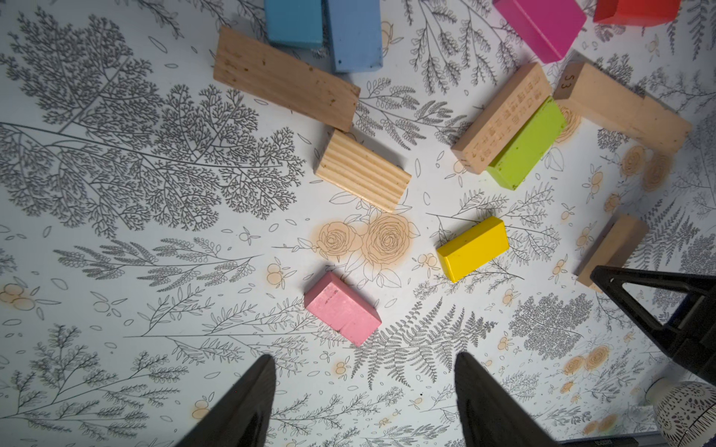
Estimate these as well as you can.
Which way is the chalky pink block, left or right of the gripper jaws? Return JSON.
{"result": "left"}
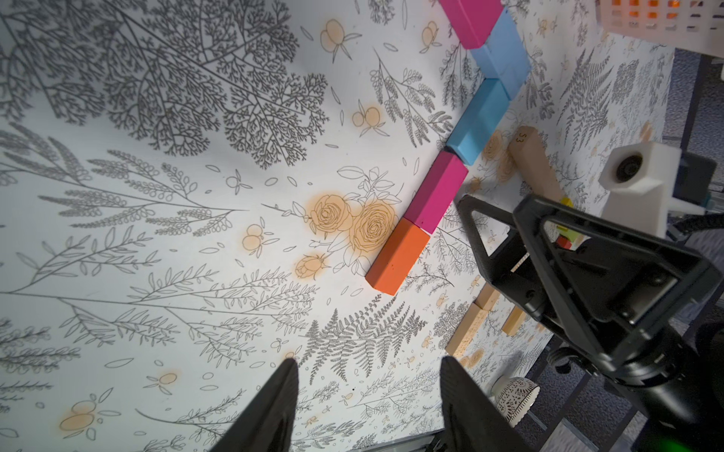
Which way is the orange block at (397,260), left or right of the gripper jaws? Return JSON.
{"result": "right"}
